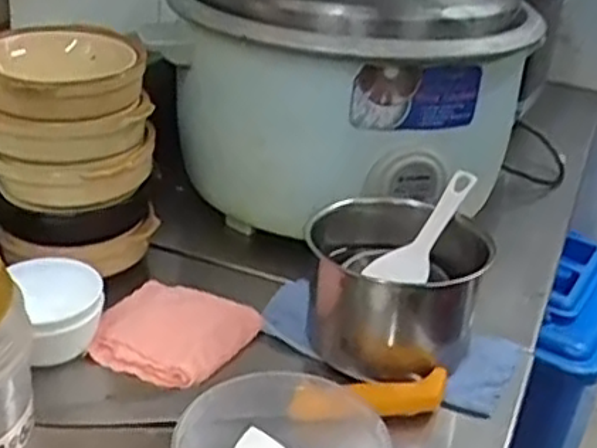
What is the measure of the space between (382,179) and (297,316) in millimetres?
171

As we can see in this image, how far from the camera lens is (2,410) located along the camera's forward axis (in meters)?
0.571

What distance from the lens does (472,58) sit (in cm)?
86.2

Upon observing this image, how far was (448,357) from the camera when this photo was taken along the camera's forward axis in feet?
2.769

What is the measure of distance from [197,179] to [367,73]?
11.96 inches

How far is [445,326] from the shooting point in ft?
2.642

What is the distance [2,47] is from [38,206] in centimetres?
15.9

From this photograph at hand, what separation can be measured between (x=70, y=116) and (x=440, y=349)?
430 mm

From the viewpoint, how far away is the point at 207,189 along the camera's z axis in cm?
100.7

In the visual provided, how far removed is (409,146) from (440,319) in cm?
20.6

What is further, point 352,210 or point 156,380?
point 352,210

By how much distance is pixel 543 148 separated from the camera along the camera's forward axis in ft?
4.106

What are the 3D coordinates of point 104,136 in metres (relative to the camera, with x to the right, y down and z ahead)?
(-0.193, -0.087, 0.812)

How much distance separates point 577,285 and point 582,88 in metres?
0.623

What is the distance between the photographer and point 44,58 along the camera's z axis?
2.789ft

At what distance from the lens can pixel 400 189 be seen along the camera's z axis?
882mm

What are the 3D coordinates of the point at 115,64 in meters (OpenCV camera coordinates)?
(-0.188, -0.164, 0.837)

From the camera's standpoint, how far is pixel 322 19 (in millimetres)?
856

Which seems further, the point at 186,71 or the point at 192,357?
the point at 186,71

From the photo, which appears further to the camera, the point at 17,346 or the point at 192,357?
the point at 192,357

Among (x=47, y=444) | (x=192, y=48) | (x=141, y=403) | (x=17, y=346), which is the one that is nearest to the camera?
(x=17, y=346)

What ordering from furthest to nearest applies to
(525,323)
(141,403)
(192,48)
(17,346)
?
1. (525,323)
2. (192,48)
3. (141,403)
4. (17,346)

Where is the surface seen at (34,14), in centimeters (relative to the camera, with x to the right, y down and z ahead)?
(-41.8, -33.1, 128.8)
